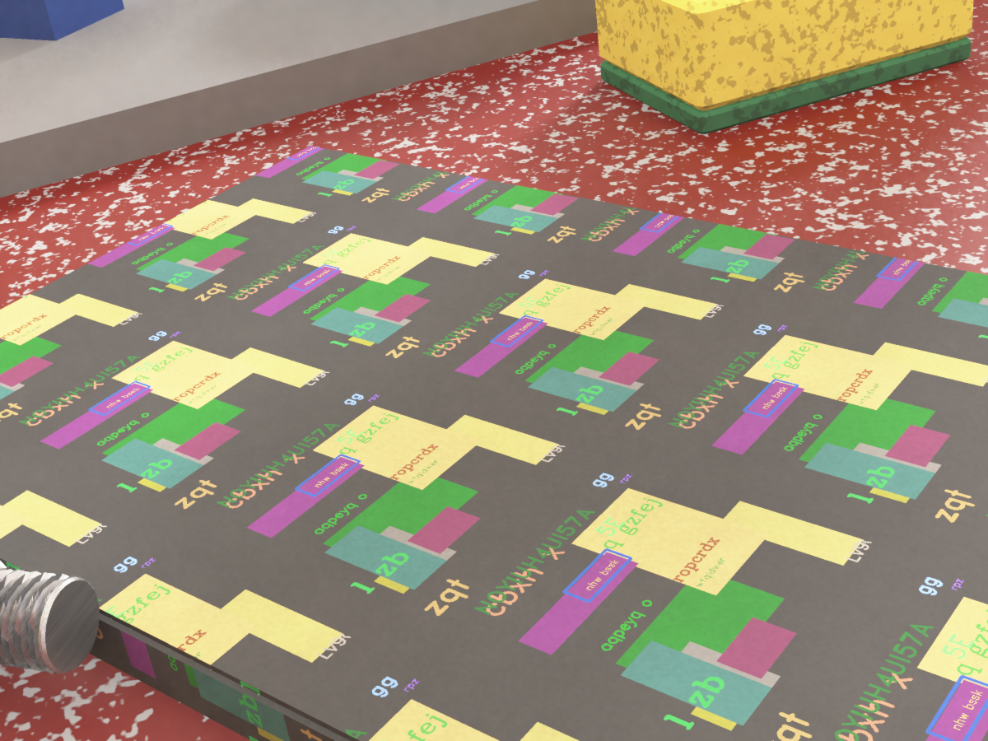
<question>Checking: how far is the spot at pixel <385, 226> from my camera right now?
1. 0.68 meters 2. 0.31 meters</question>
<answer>2</answer>
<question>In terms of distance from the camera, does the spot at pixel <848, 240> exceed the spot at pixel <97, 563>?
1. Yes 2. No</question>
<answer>1</answer>
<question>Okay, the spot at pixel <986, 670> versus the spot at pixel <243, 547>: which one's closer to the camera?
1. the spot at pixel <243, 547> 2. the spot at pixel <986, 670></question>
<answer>2</answer>
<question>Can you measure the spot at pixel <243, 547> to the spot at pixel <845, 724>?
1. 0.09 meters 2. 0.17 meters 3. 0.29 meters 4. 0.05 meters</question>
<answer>1</answer>
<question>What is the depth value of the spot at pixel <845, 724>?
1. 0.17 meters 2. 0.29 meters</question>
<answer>1</answer>
